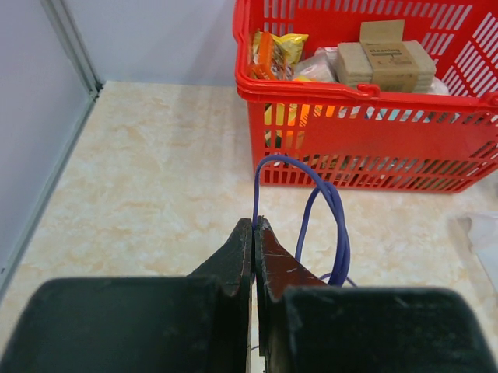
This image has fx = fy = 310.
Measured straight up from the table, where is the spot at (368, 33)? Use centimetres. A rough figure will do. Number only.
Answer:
16
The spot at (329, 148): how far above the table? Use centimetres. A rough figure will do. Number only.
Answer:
13
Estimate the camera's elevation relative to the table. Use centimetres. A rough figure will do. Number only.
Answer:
45
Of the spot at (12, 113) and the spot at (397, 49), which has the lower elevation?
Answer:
spot at (12, 113)
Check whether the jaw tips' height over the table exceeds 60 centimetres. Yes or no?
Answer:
No.
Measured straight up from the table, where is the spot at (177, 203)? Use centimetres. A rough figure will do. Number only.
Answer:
0
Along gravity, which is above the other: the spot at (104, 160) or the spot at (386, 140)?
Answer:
spot at (386, 140)
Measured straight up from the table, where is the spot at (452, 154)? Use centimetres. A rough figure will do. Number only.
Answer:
13
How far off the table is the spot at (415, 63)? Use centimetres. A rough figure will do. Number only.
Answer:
16
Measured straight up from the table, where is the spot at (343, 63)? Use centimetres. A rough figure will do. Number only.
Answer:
15
